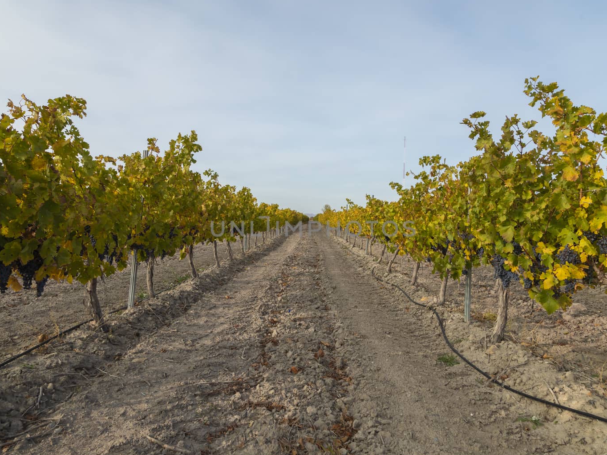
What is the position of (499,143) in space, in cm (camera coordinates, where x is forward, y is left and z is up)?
(454, -262, 111)

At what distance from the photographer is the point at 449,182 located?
790 centimetres

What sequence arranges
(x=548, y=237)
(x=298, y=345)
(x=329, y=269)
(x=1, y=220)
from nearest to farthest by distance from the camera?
(x=1, y=220)
(x=548, y=237)
(x=298, y=345)
(x=329, y=269)

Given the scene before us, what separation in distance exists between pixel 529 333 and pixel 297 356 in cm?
413

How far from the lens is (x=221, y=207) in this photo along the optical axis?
11866mm

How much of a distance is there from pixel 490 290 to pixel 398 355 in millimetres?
5360

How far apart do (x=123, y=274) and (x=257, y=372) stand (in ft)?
26.3

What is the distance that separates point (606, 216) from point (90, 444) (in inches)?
202

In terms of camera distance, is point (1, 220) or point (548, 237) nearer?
point (1, 220)

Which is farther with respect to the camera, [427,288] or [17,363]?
[427,288]

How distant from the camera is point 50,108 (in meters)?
4.02

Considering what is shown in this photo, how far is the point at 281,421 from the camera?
3303mm

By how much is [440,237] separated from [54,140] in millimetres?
6319

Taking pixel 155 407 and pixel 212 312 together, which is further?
pixel 212 312

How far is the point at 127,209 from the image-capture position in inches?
220

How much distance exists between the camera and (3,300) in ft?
24.8

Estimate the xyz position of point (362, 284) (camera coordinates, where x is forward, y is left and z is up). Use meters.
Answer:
(10.17, -1.74, -1.70)

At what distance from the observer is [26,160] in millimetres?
3536

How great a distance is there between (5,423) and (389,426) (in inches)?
141

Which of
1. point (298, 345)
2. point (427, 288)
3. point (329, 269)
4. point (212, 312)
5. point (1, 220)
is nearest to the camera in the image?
point (1, 220)

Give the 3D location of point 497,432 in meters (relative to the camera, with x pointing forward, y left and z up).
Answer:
(3.30, -1.88, -1.99)

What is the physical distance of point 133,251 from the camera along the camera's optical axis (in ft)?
23.9

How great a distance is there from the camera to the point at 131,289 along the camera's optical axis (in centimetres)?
691
